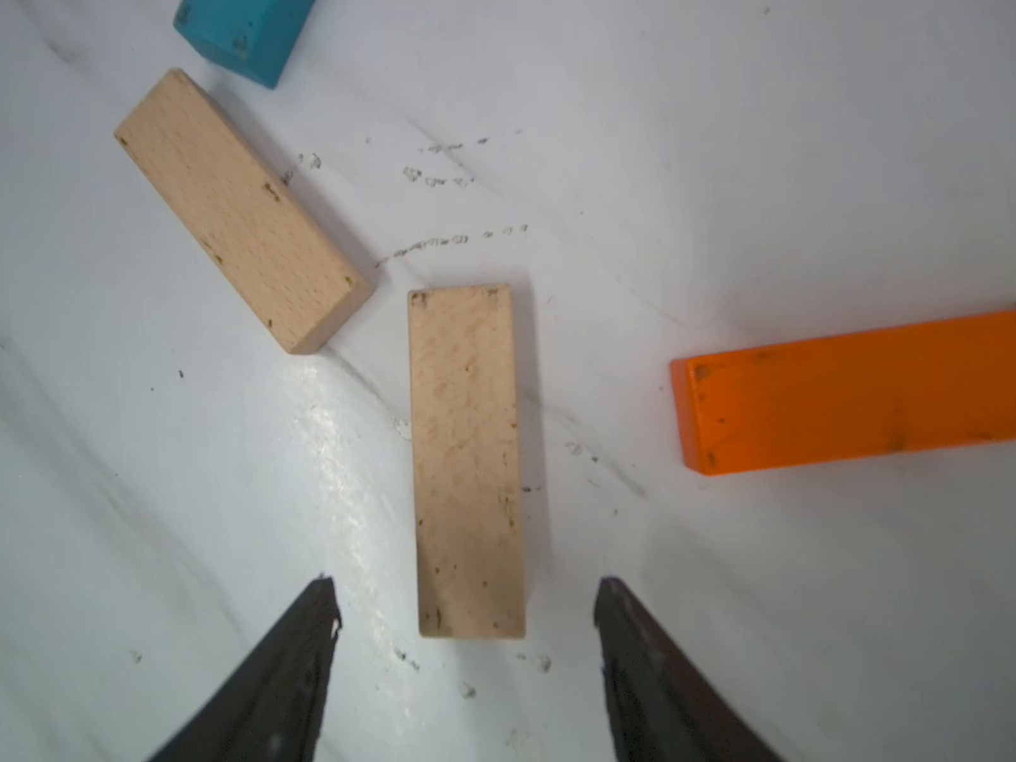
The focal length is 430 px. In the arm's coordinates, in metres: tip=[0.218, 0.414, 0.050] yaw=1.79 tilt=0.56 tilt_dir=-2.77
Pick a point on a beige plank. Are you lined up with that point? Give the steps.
Beige plank: at (468, 461)
Going straight down, the gripper lands at: (472, 574)
Error right in the picture: about -0.001 m
Error up in the picture: about 0.028 m
Picture right, in the arm's axes = (cos(yaw), sin(yaw)) = (cos(1.79), sin(1.79)) = (-0.217, 0.976)
Picture up, in the arm's axes = (-sin(yaw), cos(yaw)) = (-0.976, -0.217)
Move = error right * picture right + error up * picture up = -0.001 * (-0.217, 0.976) + 0.028 * (-0.976, -0.217) = (-0.027, -0.007) m
Target = tip + move = (0.218, 0.414) + (-0.027, -0.007) = (0.191, 0.407) m
Length of the move = sqrt((-0.027)^2 + (-0.007)^2) = 0.028 m
Lined up (within 0.02 m)? 0.028 >= 0.02, so no
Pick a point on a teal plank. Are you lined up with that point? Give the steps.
Teal plank: at (242, 30)
Going straight down, the gripper lands at: (472, 574)
Error right in the picture: about -0.067 m
Error up in the picture: about 0.145 m
Picture right, in the arm's axes = (cos(yaw), sin(yaw)) = (cos(1.79), sin(1.79)) = (-0.217, 0.976)
Picture up, in the arm's axes = (-sin(yaw), cos(yaw)) = (-0.976, -0.217)
Move = error right * picture right + error up * picture up = -0.067 * (-0.217, 0.976) + 0.145 * (-0.976, -0.217) = (-0.127, -0.097) m
Target = tip + move = (0.218, 0.414) + (-0.127, -0.097) = (0.091, 0.317) m
Length of the move = sqrt((-0.127)^2 + (-0.097)^2) = 0.160 m
Lined up (within 0.02 m)? 0.160 >= 0.02, so no
